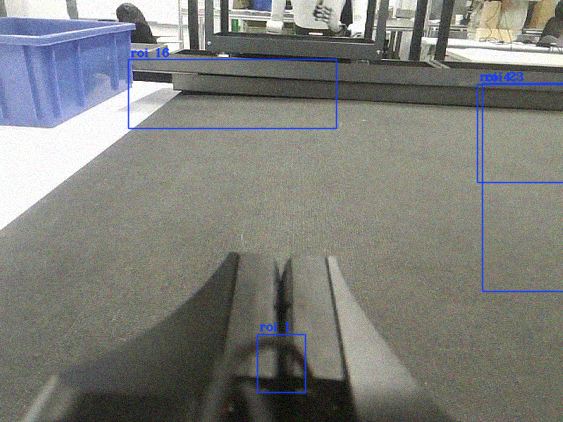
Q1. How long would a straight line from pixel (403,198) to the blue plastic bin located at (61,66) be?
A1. around 26.3 inches

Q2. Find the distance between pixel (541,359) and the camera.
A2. around 11.4 inches

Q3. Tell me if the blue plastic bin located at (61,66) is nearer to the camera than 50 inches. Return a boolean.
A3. true

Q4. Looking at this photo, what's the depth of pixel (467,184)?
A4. around 22.6 inches

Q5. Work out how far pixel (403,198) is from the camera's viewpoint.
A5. around 20.6 inches

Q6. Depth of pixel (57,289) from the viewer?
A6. around 13.3 inches

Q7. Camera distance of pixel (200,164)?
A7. around 23.9 inches

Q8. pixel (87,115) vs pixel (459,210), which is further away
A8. pixel (87,115)

